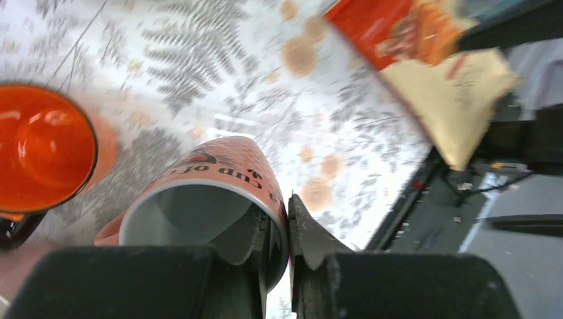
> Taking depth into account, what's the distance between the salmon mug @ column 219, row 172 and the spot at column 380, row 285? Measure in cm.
Best guess: 8.6cm.
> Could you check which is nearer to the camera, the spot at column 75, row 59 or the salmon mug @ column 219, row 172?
Should be the salmon mug @ column 219, row 172.
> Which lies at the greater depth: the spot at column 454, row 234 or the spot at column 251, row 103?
The spot at column 454, row 234 lies farther out.
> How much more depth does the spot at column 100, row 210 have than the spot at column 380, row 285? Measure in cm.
Estimated 25.2cm.
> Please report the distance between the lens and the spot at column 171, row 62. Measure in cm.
29.9cm from the camera.
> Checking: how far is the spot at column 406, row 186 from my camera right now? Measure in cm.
The depth is 41.5cm.
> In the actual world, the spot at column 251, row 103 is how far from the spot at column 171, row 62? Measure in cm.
Close to 9.5cm.
